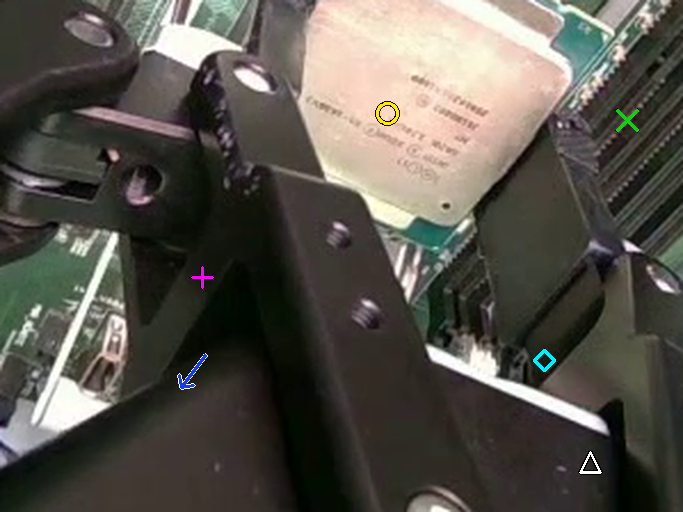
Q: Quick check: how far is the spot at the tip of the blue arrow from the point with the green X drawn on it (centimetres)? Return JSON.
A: {"value_cm": 13.5}
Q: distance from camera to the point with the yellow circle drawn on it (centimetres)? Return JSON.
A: {"value_cm": 14.5}
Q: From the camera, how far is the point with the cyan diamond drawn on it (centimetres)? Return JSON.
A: {"value_cm": 12.8}
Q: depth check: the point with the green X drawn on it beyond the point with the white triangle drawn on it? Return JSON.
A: {"value": true}
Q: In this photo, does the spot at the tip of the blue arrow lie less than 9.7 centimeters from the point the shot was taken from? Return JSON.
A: {"value": true}
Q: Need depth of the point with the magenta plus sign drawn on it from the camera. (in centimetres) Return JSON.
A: {"value_cm": 9.7}
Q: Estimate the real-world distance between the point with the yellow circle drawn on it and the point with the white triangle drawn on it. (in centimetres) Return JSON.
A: {"value_cm": 7.1}
